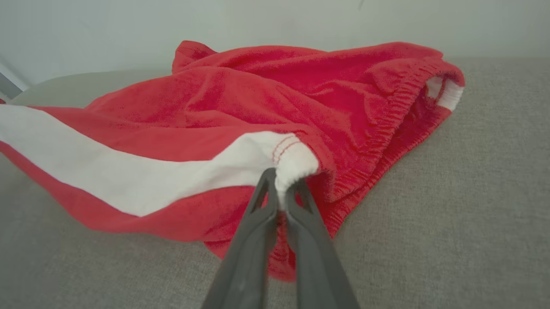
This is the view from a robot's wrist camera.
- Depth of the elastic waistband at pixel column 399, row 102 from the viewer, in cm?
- From the viewpoint of this photo, the elastic waistband at pixel column 399, row 102 is 15 centimetres away.
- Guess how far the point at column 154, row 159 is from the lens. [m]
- The z-distance from the camera to the point at column 154, row 159 is 0.16 metres.
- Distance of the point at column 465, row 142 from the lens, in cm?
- The point at column 465, row 142 lies at roughly 16 centimetres from the camera.
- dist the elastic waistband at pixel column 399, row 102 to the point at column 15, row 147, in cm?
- As the crow flies, the elastic waistband at pixel column 399, row 102 to the point at column 15, row 147 is 26 centimetres.
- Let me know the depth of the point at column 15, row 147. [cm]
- The point at column 15, row 147 appears at a camera distance of 17 centimetres.
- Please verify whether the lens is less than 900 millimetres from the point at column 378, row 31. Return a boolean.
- true
